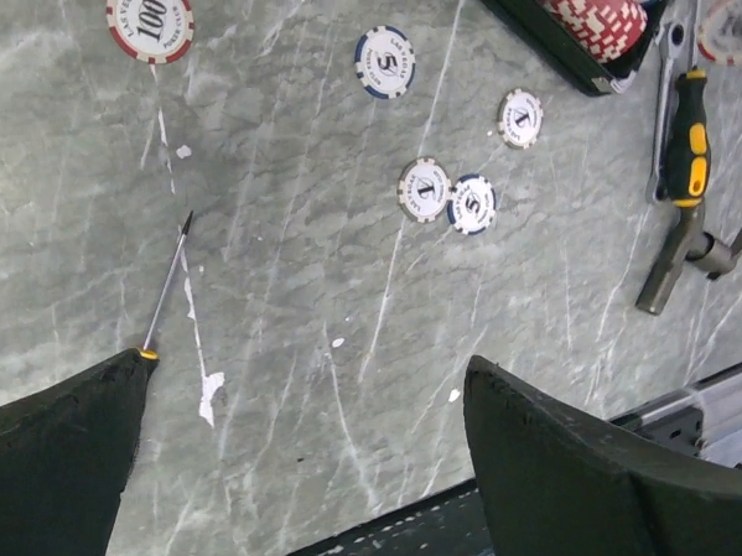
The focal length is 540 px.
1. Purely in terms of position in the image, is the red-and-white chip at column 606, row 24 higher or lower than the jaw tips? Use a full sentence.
The red-and-white chip at column 606, row 24 is higher in the image.
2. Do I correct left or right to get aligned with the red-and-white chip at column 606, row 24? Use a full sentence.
Measured against the claw, the red-and-white chip at column 606, row 24 lies right.
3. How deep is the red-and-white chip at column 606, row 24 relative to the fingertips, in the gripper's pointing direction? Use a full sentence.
Only counting the approach direction, the red-and-white chip at column 606, row 24 is forward of the fingertip plane by 25.8 centimeters.
